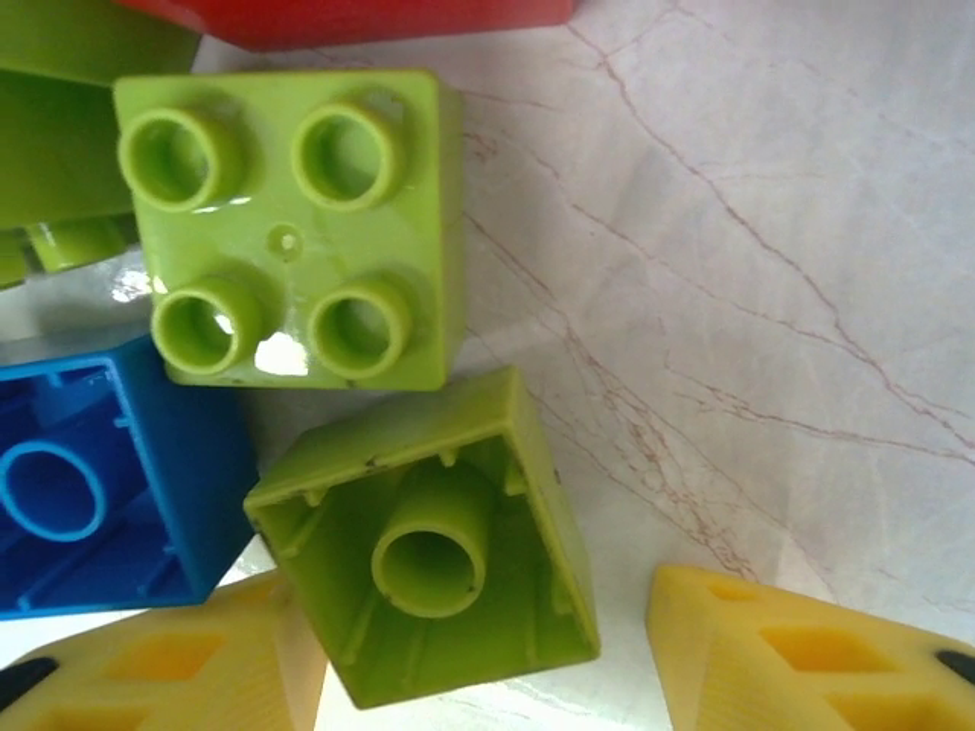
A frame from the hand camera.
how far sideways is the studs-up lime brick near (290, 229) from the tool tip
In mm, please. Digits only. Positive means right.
-21
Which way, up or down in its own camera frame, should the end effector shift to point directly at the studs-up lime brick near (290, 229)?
up
